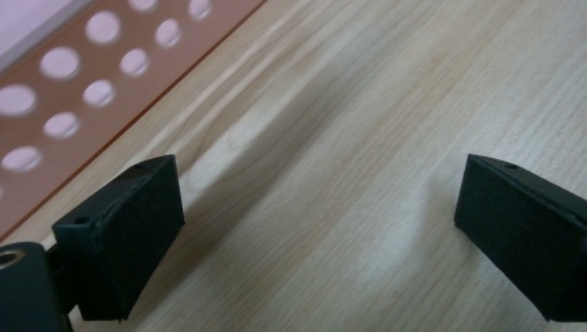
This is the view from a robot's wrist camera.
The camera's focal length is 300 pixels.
The Euclidean distance from the surface at <446, 51> to the surface at <367, 158> measures 2.2 inches.
When the surface at <530, 181> and the surface at <368, 51> are compared by camera distance, the farther is the surface at <368, 51>.
The z-distance from the camera to the surface at <305, 154> is 4.3 inches.
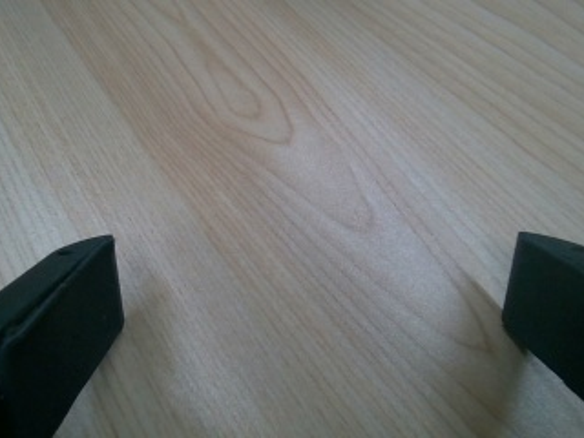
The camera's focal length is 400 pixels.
The Euclidean distance from the surface at <22, 183> to the surface at <212, 227> measures 2.8 inches.
When the surface at <349, 42> and the surface at <101, 198> are compared by camera distance, the farther is the surface at <349, 42>.
The z-distance from the camera to the surface at <212, 227> is 5.3 inches.
